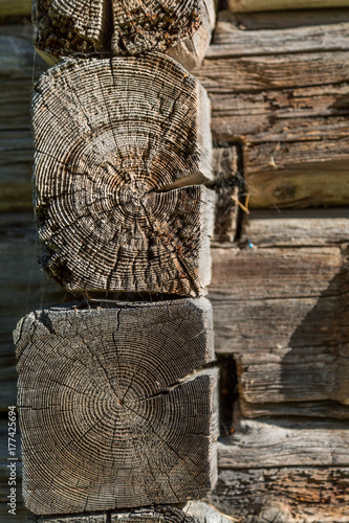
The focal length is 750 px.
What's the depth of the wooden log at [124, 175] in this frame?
around 0.744 m
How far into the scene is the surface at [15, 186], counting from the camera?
around 0.959 m
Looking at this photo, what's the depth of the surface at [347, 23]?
around 0.889 m
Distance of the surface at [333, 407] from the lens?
around 0.900 m
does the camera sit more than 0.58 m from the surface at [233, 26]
yes
